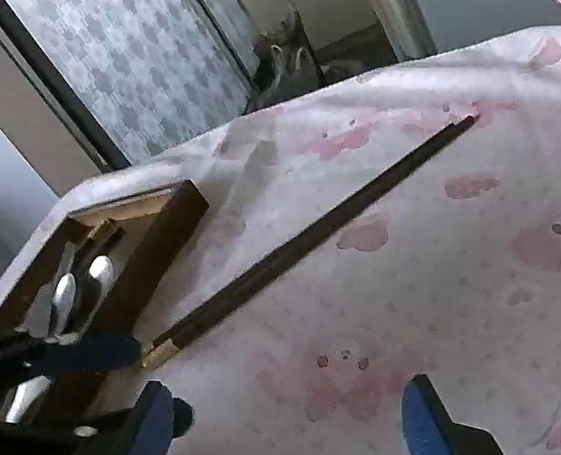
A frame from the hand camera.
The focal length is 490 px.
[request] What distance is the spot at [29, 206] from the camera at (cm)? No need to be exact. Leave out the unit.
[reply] 87
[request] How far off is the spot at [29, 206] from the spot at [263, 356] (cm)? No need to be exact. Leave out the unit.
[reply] 81
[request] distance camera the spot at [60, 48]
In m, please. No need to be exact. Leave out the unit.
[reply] 0.99
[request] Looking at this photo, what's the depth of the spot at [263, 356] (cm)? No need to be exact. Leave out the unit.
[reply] 23
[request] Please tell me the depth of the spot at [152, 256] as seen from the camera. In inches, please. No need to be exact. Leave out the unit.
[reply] 13
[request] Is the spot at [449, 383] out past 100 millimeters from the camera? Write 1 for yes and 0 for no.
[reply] 1
